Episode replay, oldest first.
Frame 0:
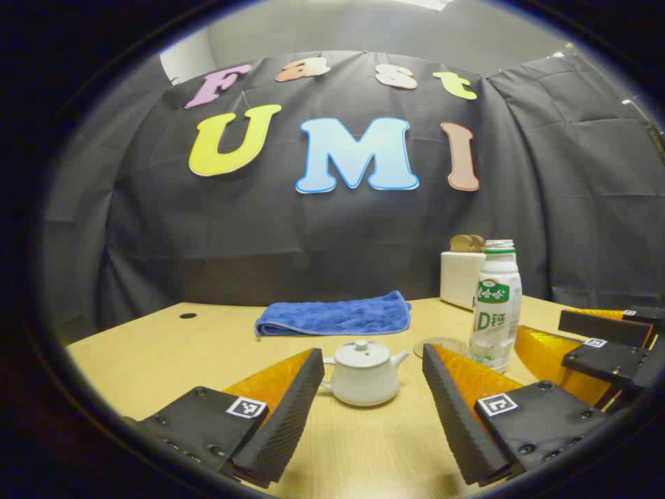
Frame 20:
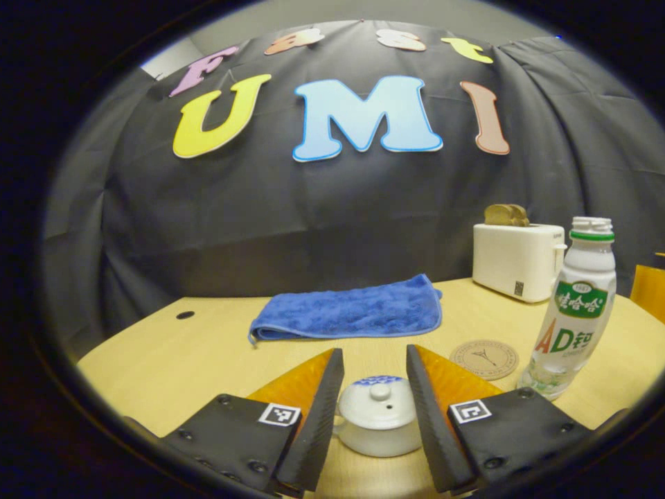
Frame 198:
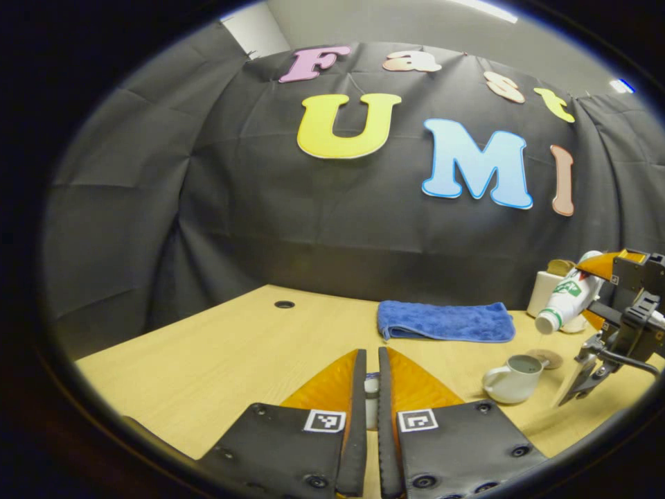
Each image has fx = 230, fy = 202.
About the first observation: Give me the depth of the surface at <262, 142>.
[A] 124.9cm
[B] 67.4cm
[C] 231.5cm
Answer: [B] 67.4cm
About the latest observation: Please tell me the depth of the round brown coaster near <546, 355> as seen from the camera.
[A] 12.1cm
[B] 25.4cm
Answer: [B] 25.4cm
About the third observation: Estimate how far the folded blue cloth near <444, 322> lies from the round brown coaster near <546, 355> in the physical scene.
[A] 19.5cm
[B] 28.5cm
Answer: [B] 28.5cm
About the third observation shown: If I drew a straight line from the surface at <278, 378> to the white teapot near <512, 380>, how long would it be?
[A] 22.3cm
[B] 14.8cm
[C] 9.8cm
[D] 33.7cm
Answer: [D] 33.7cm
